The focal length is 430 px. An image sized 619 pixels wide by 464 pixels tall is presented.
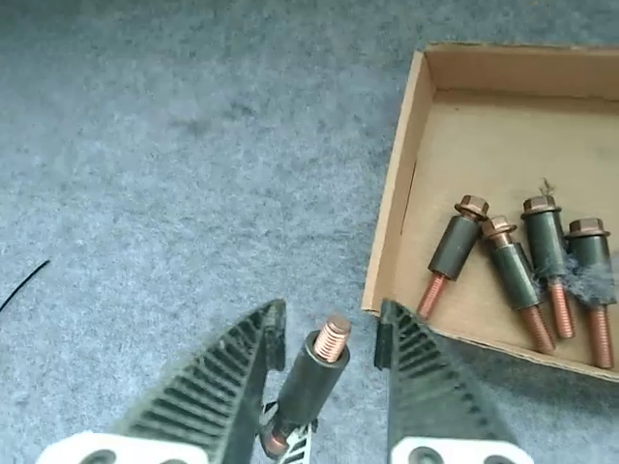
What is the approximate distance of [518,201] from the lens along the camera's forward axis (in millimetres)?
253

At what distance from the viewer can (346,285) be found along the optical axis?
0.902 feet

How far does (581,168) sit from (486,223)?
63mm

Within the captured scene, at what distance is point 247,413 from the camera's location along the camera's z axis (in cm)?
9.0

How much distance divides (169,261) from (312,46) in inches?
7.51

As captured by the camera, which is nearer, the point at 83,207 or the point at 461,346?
the point at 461,346

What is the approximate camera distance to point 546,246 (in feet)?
0.758

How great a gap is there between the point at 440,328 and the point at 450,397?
0.551 feet

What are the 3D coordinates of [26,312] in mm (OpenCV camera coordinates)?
(-239, 65, 354)

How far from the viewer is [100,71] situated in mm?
393

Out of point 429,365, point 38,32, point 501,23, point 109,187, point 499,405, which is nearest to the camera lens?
point 429,365

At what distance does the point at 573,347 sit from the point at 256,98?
0.861 feet

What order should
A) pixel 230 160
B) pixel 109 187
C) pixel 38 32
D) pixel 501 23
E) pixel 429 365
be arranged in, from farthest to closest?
pixel 38 32, pixel 109 187, pixel 230 160, pixel 501 23, pixel 429 365

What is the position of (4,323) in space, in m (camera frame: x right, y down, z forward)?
(-0.261, 0.075, 0.359)

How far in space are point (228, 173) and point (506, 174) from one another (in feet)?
0.620

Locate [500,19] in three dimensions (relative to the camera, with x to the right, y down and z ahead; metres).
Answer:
(0.116, -0.138, 0.283)

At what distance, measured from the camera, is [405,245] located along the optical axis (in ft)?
0.880

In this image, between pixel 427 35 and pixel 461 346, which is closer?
pixel 461 346

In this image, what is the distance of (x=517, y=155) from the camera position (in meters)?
0.259

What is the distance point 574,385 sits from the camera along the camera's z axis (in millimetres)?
224

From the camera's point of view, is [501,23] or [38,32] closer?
[501,23]

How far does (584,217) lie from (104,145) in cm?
35.8

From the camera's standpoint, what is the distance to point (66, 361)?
0.329 meters
